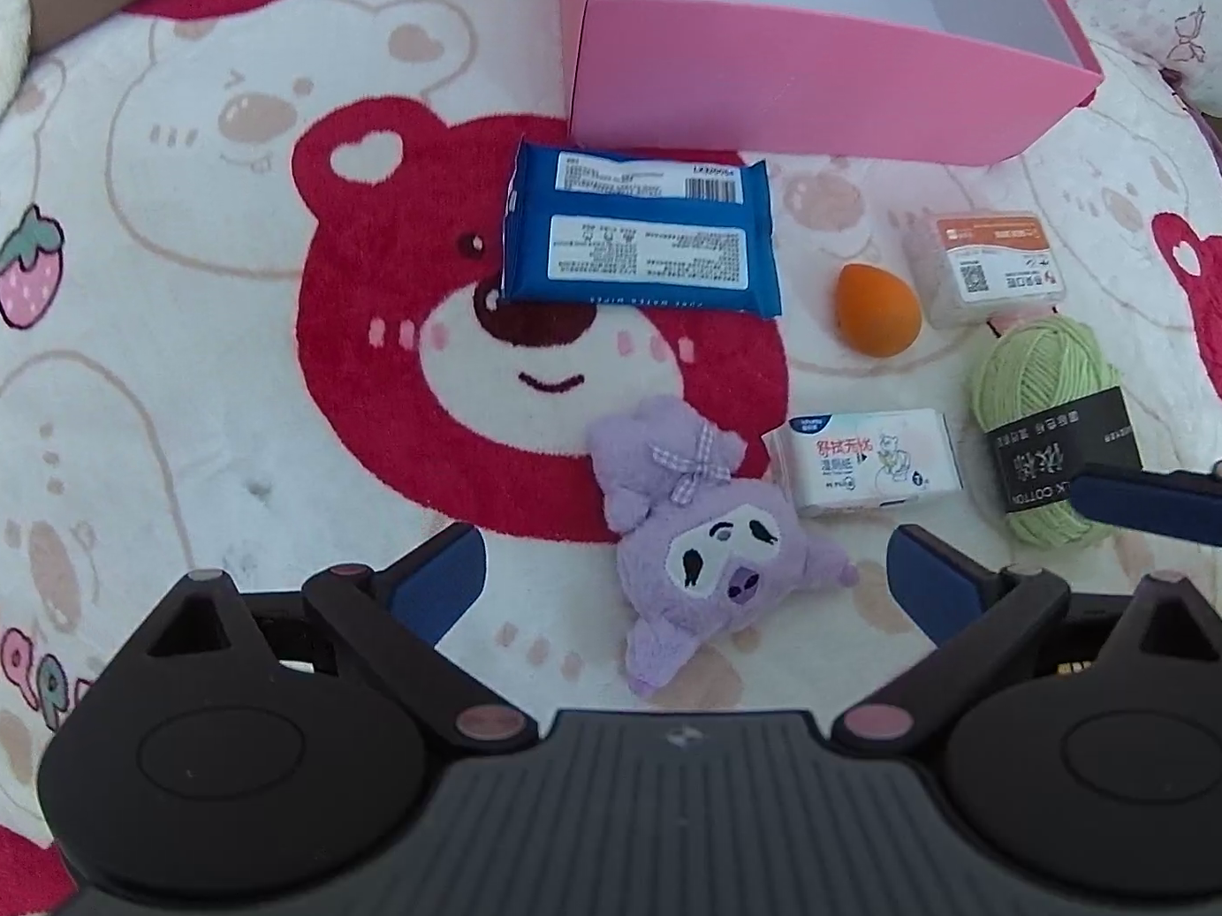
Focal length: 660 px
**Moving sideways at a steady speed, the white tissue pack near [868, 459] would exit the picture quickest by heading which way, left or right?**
right

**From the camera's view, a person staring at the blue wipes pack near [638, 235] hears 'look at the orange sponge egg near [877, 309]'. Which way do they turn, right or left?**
right

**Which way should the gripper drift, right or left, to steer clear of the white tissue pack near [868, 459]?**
left

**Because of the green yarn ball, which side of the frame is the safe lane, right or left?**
left

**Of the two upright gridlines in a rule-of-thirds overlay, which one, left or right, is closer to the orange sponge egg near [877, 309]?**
right

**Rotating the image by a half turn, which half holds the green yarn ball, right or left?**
left

